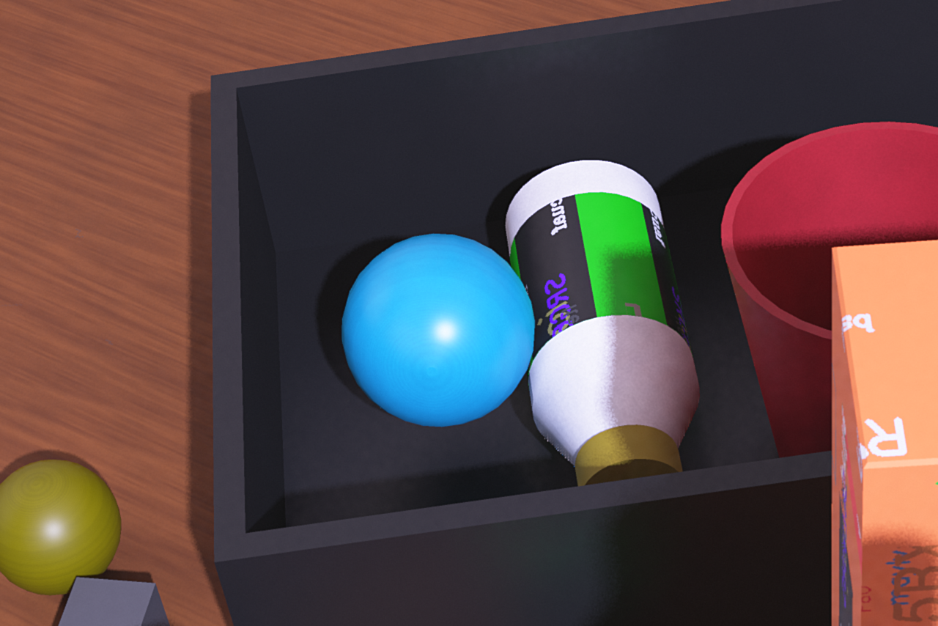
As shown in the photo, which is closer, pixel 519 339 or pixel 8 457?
pixel 519 339

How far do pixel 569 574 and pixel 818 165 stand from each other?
0.145m

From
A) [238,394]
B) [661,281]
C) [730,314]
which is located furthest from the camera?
[730,314]

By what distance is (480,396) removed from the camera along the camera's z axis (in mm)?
644

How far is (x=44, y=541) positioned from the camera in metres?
0.642

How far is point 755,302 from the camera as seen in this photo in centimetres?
59.9

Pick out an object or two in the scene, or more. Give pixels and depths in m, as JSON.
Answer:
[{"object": "bottle", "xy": [603, 321], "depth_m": 0.651}]

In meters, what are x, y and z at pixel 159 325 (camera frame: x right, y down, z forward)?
(-0.103, 0.004, 0.746)

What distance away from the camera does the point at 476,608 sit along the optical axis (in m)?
0.596

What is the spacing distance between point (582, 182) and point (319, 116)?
90 mm

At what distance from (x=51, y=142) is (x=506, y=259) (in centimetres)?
18.6

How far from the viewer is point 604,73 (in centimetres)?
71.9

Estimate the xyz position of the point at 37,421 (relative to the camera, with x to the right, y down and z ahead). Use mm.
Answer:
(-139, 35, 722)

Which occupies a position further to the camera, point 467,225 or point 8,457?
point 467,225

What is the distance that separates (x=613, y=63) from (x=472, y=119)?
0.049 m

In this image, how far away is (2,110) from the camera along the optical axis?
2.749ft

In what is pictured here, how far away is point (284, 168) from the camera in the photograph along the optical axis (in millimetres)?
735

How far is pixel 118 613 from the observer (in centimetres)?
63.3
